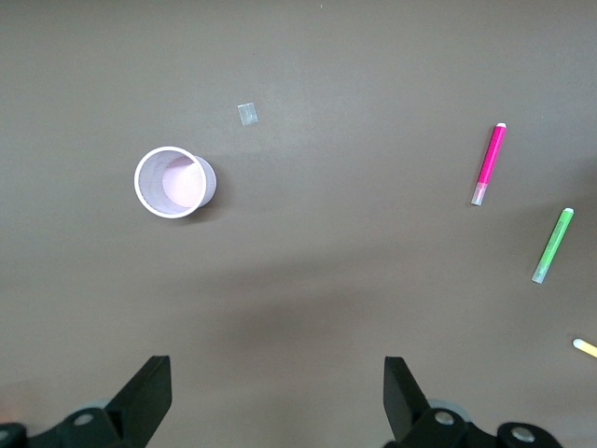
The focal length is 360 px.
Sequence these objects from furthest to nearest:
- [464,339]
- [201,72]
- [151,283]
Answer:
[464,339] > [151,283] > [201,72]

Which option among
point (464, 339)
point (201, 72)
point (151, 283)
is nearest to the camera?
point (201, 72)

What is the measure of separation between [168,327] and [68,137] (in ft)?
1.06

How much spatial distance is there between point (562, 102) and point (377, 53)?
307mm

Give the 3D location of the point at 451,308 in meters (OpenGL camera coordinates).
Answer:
(0.251, -0.134, -0.601)

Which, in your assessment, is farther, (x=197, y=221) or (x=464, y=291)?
(x=464, y=291)

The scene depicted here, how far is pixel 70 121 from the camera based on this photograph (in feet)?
1.72

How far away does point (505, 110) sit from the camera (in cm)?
56.1

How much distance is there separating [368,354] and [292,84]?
0.45 metres

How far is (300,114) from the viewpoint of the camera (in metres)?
0.54

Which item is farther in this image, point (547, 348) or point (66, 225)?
point (547, 348)

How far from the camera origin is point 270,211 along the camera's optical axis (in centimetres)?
56.0

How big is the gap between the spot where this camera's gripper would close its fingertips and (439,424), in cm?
8.0

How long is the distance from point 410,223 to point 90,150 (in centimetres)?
50.1

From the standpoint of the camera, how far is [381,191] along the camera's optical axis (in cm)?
56.7

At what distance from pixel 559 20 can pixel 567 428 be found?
68.9cm

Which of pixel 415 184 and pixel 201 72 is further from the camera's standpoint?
pixel 415 184

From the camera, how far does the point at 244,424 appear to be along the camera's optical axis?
60.7 cm

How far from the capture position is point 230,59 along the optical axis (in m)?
0.53

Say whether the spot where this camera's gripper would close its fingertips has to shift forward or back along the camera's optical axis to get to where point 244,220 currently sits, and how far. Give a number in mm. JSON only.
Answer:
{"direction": "forward", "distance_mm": 395}

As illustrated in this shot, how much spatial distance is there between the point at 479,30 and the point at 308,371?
599mm

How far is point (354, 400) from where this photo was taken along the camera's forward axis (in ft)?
2.01

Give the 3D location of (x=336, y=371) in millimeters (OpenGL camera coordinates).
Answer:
(58, -239, -604)

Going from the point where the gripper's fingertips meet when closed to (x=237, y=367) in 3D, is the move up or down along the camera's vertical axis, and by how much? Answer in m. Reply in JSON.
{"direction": "down", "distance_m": 0.166}

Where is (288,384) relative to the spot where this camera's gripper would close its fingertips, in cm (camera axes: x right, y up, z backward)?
(-1.1, -19.8, -43.8)

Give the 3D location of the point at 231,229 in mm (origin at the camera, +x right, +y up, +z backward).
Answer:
(-108, -2, -560)

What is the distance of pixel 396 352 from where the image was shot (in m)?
0.60
